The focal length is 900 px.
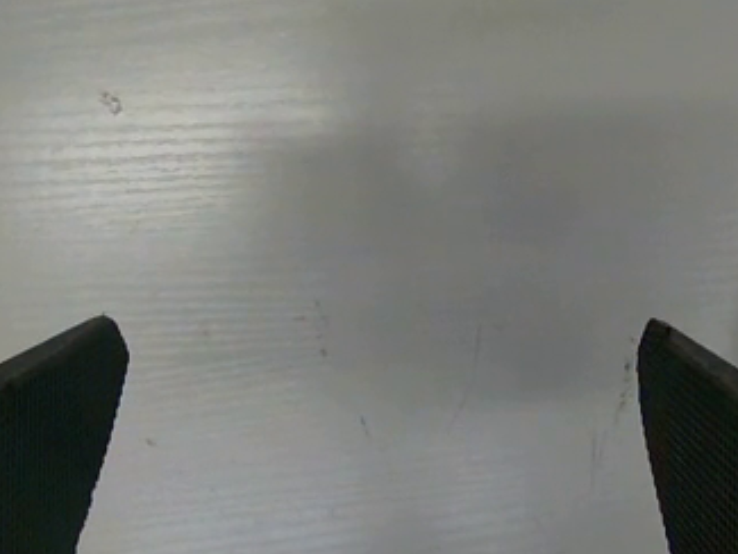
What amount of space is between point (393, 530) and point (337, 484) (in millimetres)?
26

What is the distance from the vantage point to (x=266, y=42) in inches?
11.29

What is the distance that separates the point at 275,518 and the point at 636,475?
128 mm

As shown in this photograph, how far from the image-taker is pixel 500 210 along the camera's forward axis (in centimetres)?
29.7

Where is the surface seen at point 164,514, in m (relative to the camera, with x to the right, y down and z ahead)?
(-0.070, 0.082, 0.316)

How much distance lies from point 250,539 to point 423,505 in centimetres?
6.1

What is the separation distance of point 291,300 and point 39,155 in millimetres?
95

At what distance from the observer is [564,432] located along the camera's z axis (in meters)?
0.312

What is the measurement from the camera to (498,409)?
31.0cm

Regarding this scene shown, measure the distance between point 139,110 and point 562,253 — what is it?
147 millimetres

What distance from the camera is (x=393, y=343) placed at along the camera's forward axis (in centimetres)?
30.6

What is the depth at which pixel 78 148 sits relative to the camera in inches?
11.53

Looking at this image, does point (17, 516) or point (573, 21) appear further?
point (573, 21)

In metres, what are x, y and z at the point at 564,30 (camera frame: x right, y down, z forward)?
(0.064, -0.081, 0.286)

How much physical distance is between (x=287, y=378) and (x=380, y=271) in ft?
0.159

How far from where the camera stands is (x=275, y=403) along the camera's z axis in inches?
12.17

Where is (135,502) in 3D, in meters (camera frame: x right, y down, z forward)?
(-0.080, 0.078, 0.316)

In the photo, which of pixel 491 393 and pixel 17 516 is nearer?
pixel 17 516

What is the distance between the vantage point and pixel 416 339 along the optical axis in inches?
12.02

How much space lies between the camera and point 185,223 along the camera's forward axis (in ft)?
0.976

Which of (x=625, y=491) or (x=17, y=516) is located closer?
(x=17, y=516)
